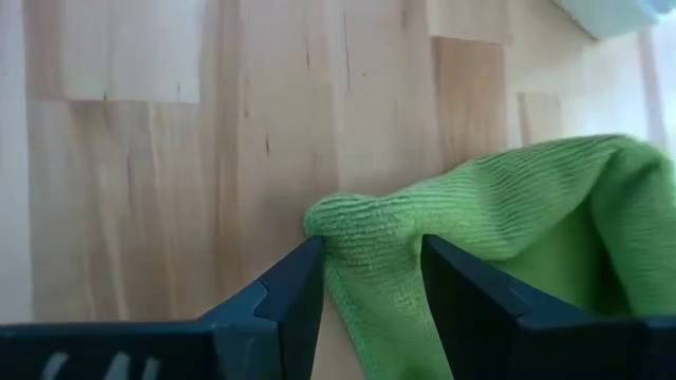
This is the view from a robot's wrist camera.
Is the towel near column 557, row 207 positioned less than 5 inches from the arm's fingertips? Return a boolean. true
